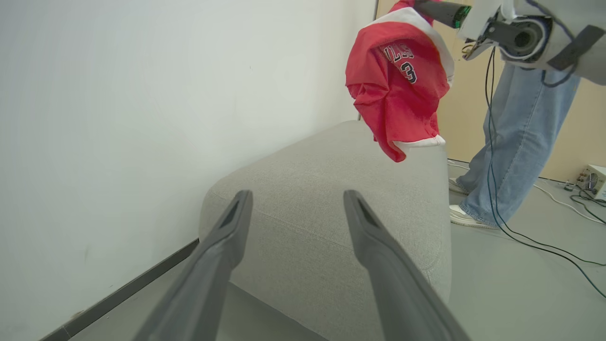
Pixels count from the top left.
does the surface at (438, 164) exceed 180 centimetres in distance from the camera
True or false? False
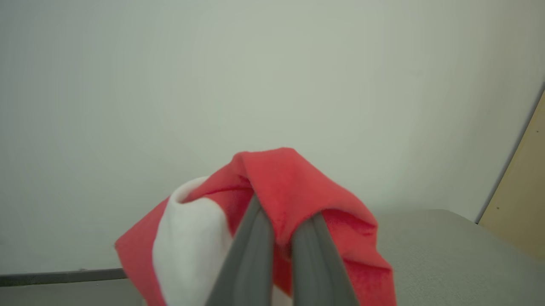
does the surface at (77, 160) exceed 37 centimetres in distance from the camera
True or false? True
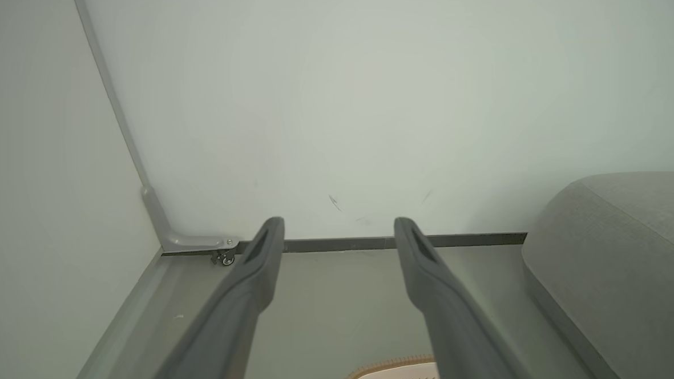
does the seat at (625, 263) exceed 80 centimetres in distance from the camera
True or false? False
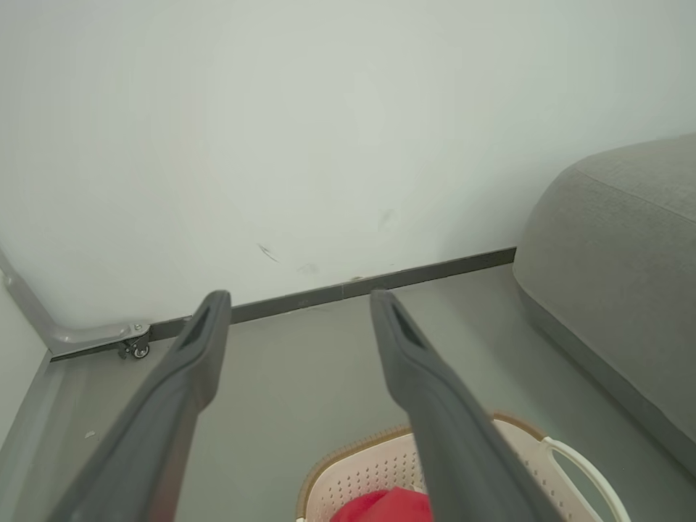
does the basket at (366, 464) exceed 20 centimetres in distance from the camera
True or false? True
